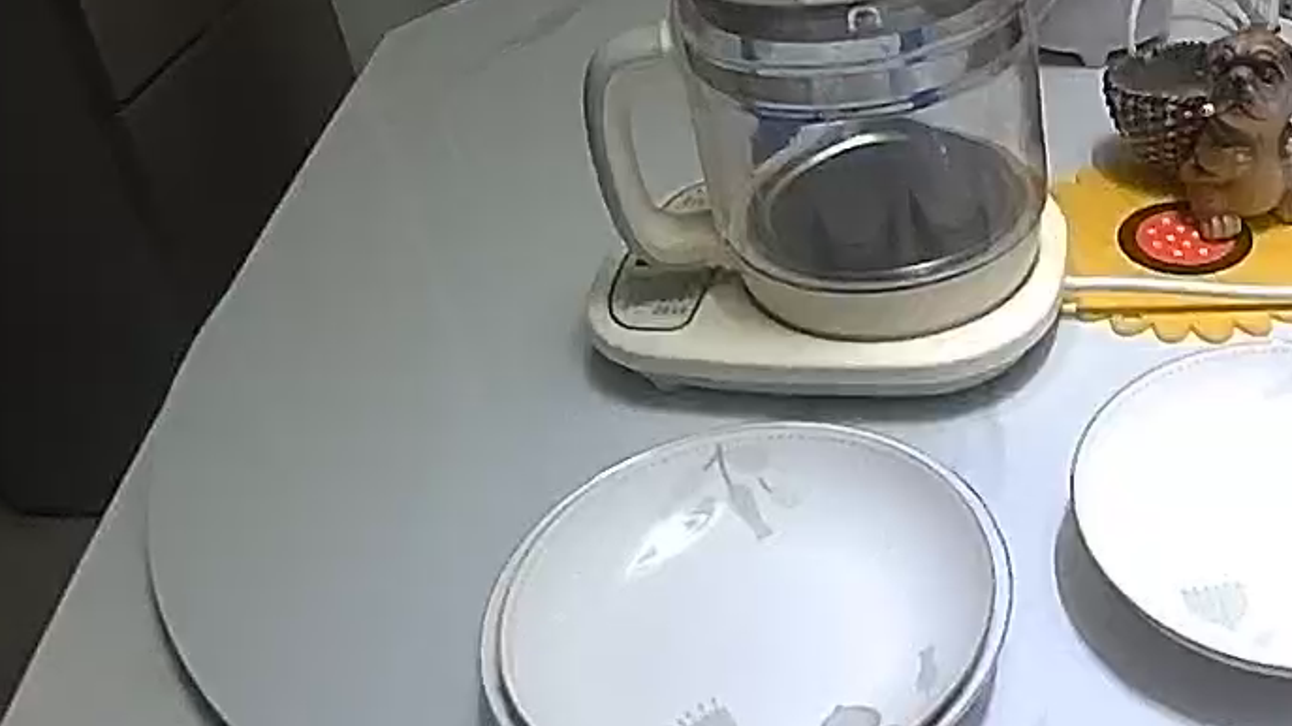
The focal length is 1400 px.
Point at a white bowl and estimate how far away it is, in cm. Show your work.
Position in the image: (738, 619)
Edge pixels: (514, 719), (986, 509)
Apparent span = √((986 - 514)² + (719 - 509)²) = 517 px
True span ≈ 19.3 cm
Distance = focal length × true span / apparent span = 1400 × 19.3 / 517 = 52.3 cm
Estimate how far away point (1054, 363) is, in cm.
65.5
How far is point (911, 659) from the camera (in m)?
0.508
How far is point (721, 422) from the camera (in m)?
0.667
